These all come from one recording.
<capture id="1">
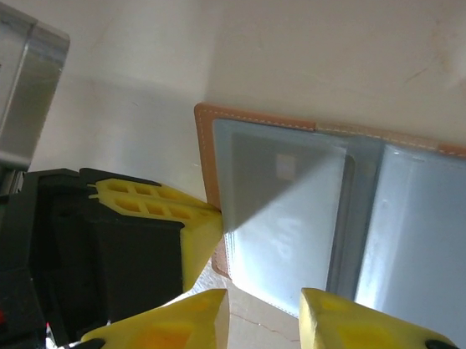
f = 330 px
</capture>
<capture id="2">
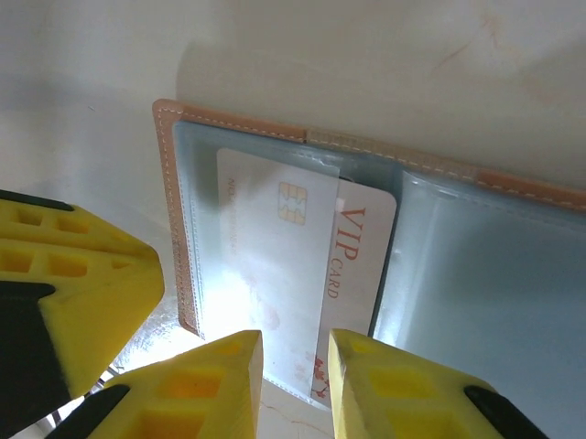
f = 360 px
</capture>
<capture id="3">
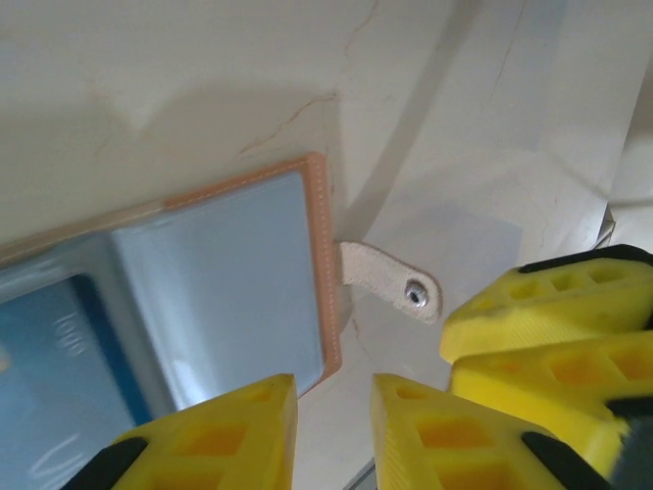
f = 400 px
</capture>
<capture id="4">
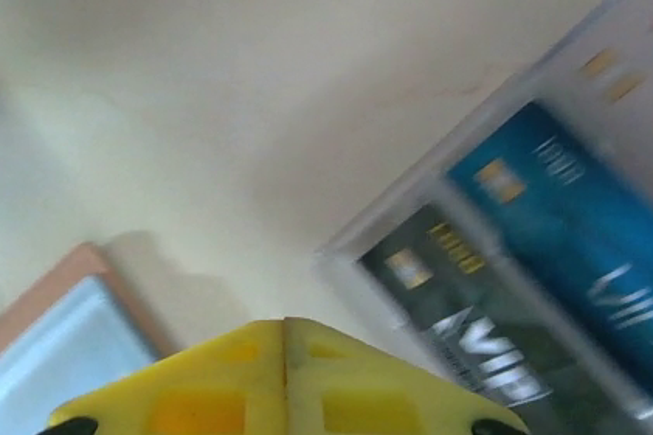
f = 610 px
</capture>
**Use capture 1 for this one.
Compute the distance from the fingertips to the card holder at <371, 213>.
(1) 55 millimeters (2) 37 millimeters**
(1)

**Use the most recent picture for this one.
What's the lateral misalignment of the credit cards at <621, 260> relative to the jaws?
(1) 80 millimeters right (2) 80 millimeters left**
(1)

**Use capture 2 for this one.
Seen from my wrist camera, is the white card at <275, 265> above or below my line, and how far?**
9 millimeters up.

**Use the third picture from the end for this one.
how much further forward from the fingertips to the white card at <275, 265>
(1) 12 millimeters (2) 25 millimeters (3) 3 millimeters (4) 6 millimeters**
(2)

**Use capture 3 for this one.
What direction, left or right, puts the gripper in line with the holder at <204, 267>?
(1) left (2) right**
(1)

